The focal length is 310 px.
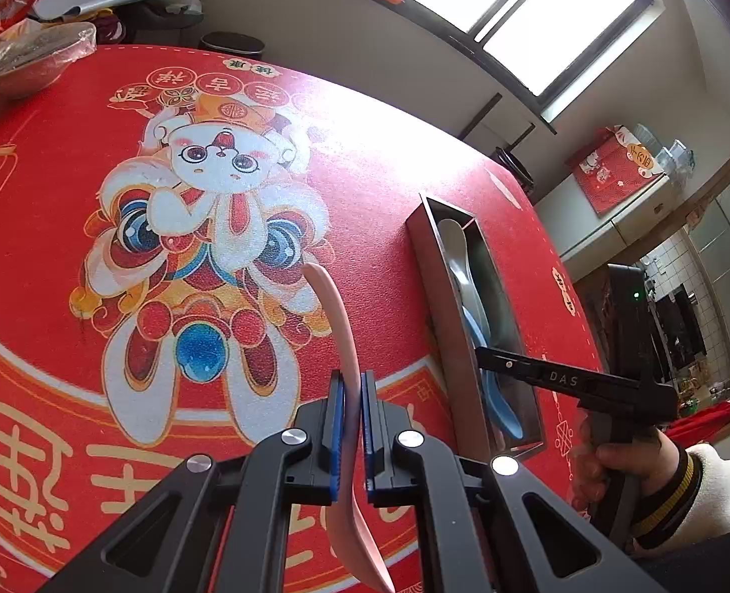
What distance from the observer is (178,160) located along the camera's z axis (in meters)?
0.226

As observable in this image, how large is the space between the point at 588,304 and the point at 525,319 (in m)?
3.244

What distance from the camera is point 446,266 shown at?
274 millimetres

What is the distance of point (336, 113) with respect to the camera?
0.413m

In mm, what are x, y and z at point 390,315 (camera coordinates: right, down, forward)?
(22, 16, 267)

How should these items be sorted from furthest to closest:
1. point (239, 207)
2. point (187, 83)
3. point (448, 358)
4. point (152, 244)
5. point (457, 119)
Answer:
point (457, 119), point (187, 83), point (448, 358), point (239, 207), point (152, 244)

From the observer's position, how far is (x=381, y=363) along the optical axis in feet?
0.780

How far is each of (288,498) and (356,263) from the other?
0.227 metres

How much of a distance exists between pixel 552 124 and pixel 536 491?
6.586 ft

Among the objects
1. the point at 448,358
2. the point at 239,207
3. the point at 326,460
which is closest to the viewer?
the point at 326,460

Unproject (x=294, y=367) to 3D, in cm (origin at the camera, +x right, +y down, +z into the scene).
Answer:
(-4.7, 4.7, 20.0)

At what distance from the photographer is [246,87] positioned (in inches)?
13.32

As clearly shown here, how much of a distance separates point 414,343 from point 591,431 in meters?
0.171

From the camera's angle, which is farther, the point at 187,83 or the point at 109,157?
the point at 187,83

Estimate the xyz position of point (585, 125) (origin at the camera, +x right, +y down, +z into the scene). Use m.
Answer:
(1.404, -1.074, 1.348)

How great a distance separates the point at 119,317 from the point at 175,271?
5.2 cm

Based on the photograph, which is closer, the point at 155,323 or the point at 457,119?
the point at 155,323

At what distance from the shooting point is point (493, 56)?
3.700 feet

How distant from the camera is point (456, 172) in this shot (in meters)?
0.524

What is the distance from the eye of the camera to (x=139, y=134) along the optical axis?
215mm

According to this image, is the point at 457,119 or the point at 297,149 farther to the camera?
the point at 457,119

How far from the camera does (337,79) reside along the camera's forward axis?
1.057m

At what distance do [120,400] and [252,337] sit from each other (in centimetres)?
9.8
